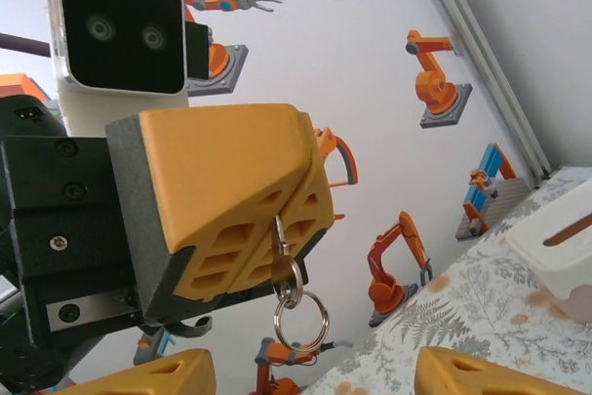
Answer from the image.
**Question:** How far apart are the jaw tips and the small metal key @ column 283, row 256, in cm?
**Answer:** 2.9

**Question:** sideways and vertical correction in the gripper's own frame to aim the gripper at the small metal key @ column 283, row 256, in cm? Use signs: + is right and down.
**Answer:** -0.8, -2.2

